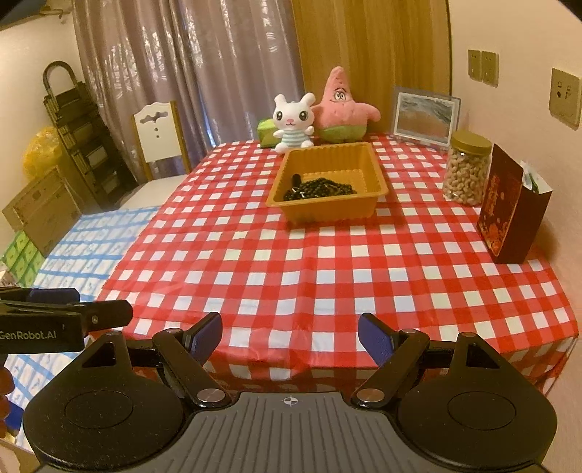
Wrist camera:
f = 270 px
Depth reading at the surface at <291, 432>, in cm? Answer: ~4.5 centimeters.
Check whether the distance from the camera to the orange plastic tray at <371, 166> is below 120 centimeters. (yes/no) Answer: Yes.
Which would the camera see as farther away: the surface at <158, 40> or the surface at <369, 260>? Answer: The surface at <158, 40>.
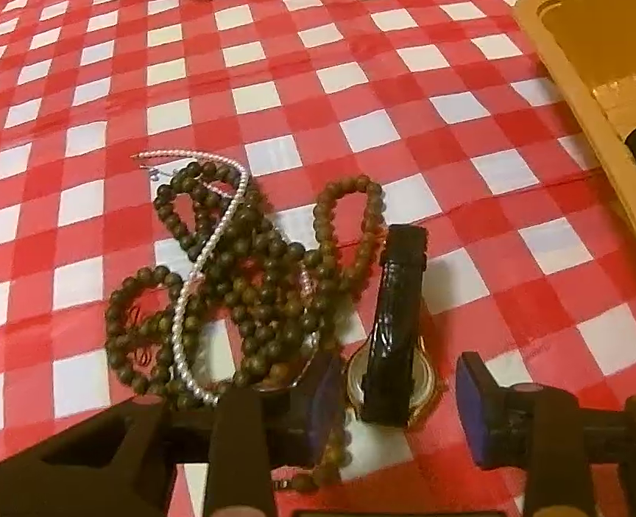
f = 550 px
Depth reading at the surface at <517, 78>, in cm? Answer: ~30.4 centimeters.
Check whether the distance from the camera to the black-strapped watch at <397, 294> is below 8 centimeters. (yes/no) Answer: No.
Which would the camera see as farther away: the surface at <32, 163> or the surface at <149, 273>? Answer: The surface at <32, 163>.
